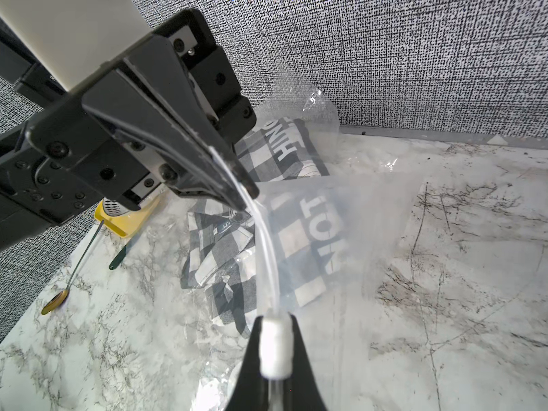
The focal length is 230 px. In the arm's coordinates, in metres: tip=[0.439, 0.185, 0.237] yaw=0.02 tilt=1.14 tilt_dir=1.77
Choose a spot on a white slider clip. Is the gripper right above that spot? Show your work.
White slider clip: pixel (275, 356)
Spot straight below the gripper: (348, 366)
Error right in the picture ≈ 0.008 m, after correcting for the viewing angle (in raw pixels, the point is left of the landing spot)
Error up in the picture ≈ -0.010 m, after correcting for the viewing angle (in raw pixels, the point is above the landing spot)
Picture right, in the arm's axes = (cos(yaw), sin(yaw)) = (cos(0.02), sin(0.02)) = (1.000, 0.020)
Picture up, in the arm's axes = (-sin(yaw), cos(yaw)) = (-0.020, 1.000)
Move = error right × picture right + error up × picture up = 0.008 × (1.000, 0.020) + (-0.010) × (-0.020, 1.000) = (0.008, -0.010) m
New position = tip + move = (0.439, 0.185) + (0.008, -0.010) = (0.447, 0.175) m
Distance to move = √(0.008² + (-0.010)²) = 0.013 m
Lined up (within 0.02 m)? 0.013 < 0.02, so yes
